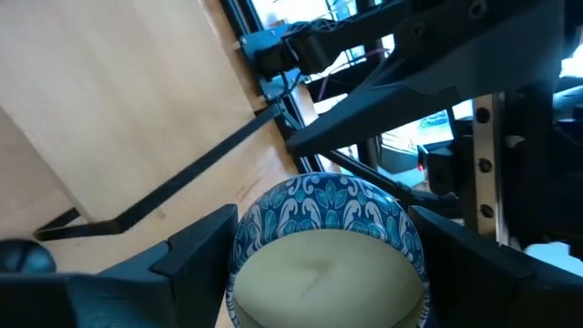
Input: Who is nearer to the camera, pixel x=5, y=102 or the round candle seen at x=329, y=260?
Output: Closer: the round candle seen at x=329, y=260
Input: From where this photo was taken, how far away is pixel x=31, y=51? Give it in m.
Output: It's 0.179 m away.
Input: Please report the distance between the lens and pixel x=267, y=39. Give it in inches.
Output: The camera is 23.4 in from pixel x=267, y=39.
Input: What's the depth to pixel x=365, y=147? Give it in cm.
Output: Somewhere near 86.8 cm.
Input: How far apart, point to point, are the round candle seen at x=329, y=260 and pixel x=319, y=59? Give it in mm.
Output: Roughly 462 mm in a straight line.
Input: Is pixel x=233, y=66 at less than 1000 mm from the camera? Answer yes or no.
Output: yes
